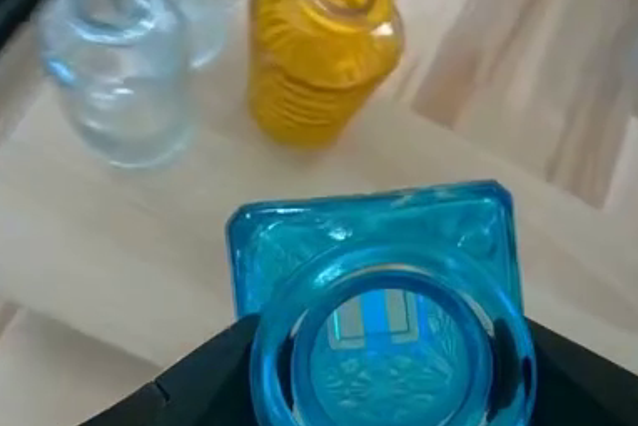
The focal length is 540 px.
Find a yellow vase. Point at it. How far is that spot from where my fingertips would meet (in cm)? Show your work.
Where the fingertips would meet: pixel (390, 341), depth ≈ 11.0 cm
Yellow vase: pixel (328, 34), depth ≈ 22.4 cm
Ahead = object depth − fingertip depth = 22.4 − 11.0 = 11.4 cm
Right of the fingertips ≈ -1.5 cm
Down from the fingertips ≈ -10.7 cm
Total distance = √(ahead² + right² + down²) = √(11.4² + (-1.5)² + (-10.7)²) = 15.7 cm
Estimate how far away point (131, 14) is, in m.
0.206
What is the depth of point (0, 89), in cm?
32.1
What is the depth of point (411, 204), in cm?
10.7
